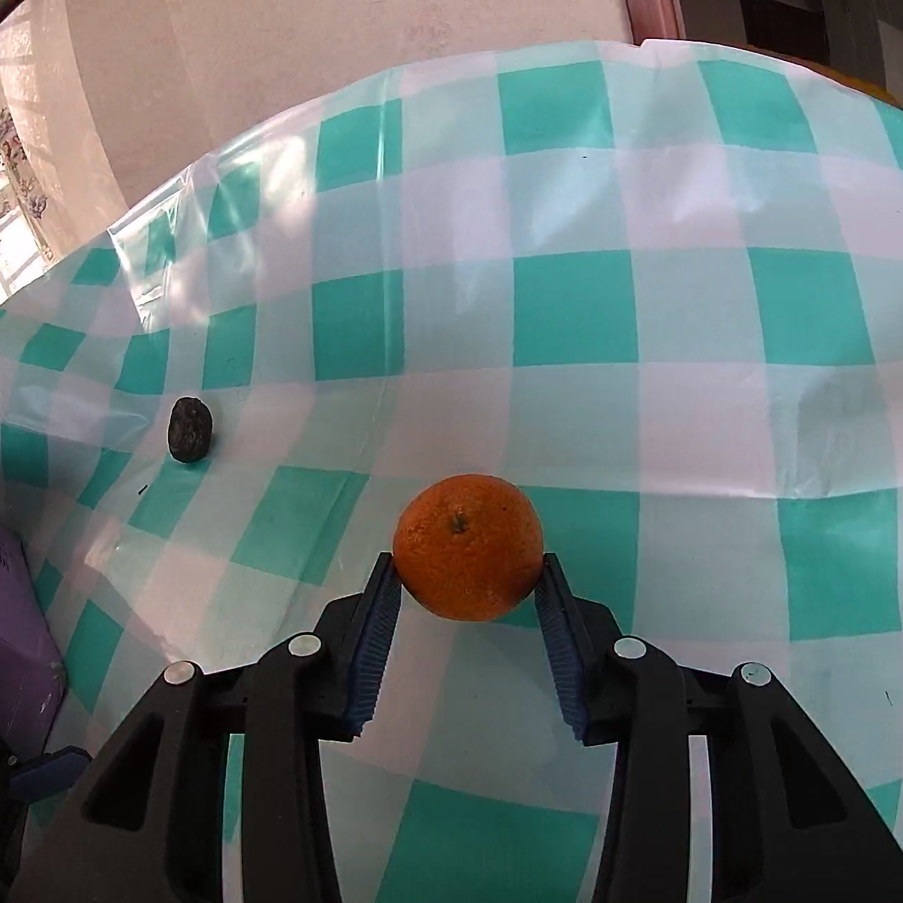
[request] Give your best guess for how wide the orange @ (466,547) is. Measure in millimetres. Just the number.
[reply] 40
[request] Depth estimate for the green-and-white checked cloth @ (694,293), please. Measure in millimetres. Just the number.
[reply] 158
